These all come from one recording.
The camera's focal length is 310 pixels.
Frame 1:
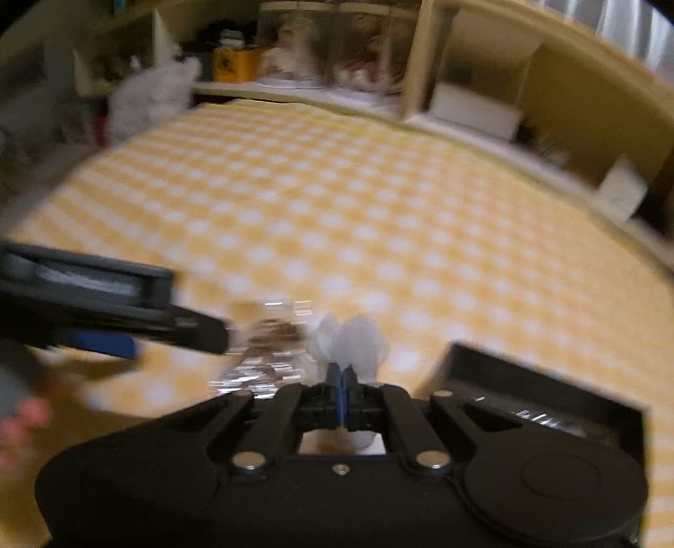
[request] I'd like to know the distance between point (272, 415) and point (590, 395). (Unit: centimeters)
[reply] The straight-line distance between point (272, 415) and point (590, 395) is 24.0 cm.
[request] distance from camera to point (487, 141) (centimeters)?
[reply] Measured from the camera, point (487, 141) is 52.2 cm away.
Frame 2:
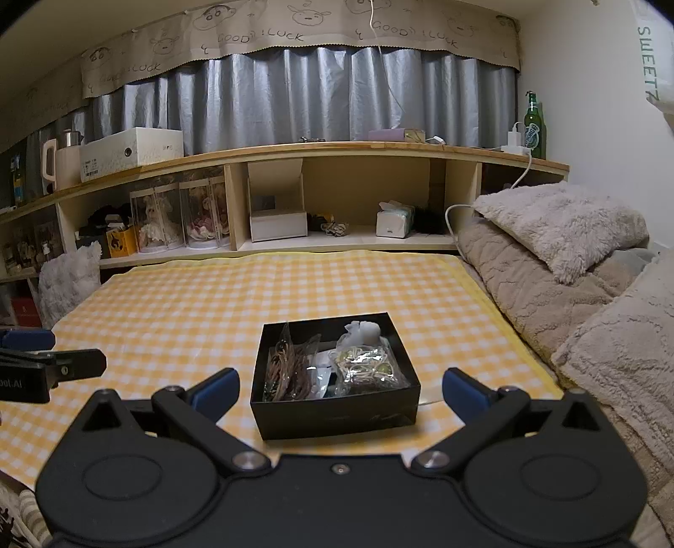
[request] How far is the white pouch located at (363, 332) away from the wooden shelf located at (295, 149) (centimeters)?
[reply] distance from the white pouch located at (363, 332) to the wooden shelf located at (295, 149) is roughly 53.7 cm
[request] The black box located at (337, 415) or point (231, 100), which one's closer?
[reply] Between point (231, 100) and the black box located at (337, 415), the lens is nearest to the black box located at (337, 415).
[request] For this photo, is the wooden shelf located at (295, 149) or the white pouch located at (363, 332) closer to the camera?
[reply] Comparing how far the wooden shelf located at (295, 149) and the white pouch located at (363, 332) are from the camera, the nearer is the white pouch.
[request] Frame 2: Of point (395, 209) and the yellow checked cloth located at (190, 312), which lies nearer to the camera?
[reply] Of point (395, 209) and the yellow checked cloth located at (190, 312), the lower depth value goes to the yellow checked cloth located at (190, 312).
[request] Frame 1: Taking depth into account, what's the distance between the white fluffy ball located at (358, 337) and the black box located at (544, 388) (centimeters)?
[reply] Measured in 3D, the distance from the white fluffy ball located at (358, 337) to the black box located at (544, 388) is 16.1 cm.
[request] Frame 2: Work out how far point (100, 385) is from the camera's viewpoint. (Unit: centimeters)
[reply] The distance from the camera to point (100, 385) is 39.8 cm.
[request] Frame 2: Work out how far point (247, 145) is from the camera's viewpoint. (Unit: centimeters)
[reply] Point (247, 145) appears at a camera distance of 101.5 cm.
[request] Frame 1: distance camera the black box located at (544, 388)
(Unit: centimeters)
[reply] In camera coordinates, the black box located at (544, 388) has a depth of 19.1 cm.
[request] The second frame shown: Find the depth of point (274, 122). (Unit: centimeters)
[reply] The depth at point (274, 122) is 101.1 cm.
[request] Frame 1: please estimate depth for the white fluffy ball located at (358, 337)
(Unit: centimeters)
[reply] The distance from the camera to the white fluffy ball located at (358, 337) is 13.7 cm.
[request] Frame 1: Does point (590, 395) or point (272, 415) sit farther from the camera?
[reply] Between point (590, 395) and point (272, 415), the object deeper in the scene is point (590, 395).
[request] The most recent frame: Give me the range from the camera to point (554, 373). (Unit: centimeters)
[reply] Relative to the camera, point (554, 373) sits at a depth of 43.3 cm.
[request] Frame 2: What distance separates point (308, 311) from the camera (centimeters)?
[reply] The depth at point (308, 311) is 62.6 cm.
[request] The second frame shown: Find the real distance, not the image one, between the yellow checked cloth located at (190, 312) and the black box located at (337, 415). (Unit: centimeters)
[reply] distance from the yellow checked cloth located at (190, 312) to the black box located at (337, 415) is roughly 43.0 cm
